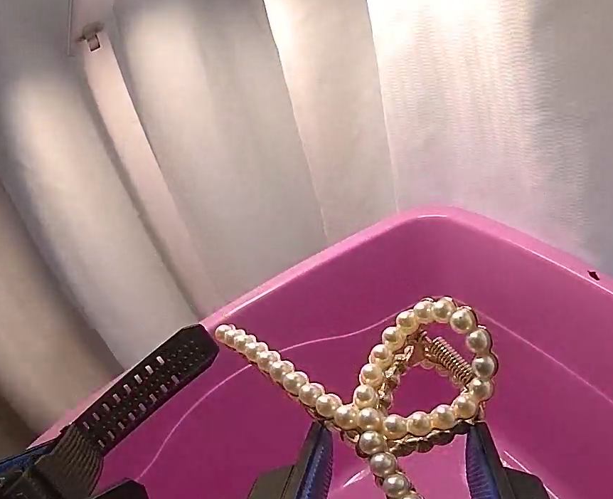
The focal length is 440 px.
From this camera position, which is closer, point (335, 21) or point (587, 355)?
point (587, 355)

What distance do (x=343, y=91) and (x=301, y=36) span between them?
5.8 centimetres

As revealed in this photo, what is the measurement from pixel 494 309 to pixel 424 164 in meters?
0.108

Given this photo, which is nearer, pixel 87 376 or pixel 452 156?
pixel 452 156

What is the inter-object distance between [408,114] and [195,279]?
27.8 cm

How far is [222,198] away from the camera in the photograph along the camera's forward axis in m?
0.431

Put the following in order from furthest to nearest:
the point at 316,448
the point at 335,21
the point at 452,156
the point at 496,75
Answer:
the point at 335,21 → the point at 452,156 → the point at 496,75 → the point at 316,448

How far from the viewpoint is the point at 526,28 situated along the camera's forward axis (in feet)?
0.525

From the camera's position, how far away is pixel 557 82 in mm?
168

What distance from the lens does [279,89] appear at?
1.371ft

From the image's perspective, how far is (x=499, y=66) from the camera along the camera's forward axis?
0.181 metres

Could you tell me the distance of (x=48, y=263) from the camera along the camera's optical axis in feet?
1.406

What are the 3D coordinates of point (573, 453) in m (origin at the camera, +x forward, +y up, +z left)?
(0.223, -0.130, -0.172)

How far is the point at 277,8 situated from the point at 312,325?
0.236m

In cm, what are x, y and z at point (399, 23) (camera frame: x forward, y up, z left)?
(22.8, 13.4, -4.6)

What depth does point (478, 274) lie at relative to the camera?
0.874ft

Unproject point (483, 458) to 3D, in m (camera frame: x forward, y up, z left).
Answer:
(0.086, -0.047, -0.040)

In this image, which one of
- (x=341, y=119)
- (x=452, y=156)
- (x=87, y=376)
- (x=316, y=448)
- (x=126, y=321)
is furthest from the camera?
(x=87, y=376)

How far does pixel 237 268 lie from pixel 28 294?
0.793 ft

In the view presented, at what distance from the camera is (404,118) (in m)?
0.273

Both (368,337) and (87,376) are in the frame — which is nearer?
(368,337)

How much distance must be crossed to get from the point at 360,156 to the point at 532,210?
182 millimetres

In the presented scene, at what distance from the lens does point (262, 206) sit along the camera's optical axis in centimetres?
45.5
